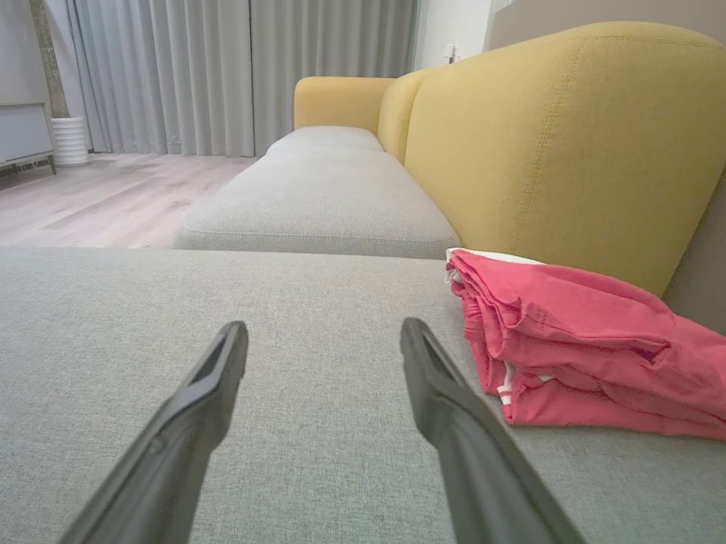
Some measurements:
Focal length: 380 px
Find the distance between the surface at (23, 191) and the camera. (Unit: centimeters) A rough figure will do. The depth is 216 cm.
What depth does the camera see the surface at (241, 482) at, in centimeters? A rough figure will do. Its depth is about 19 cm.
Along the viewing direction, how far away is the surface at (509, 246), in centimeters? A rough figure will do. The depth is 67 cm.
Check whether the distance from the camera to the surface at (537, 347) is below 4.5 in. Nope.
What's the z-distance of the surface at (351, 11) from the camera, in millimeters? Roughly 3372 mm.
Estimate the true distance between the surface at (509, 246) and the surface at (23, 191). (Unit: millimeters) Somewhere around 2833 mm.
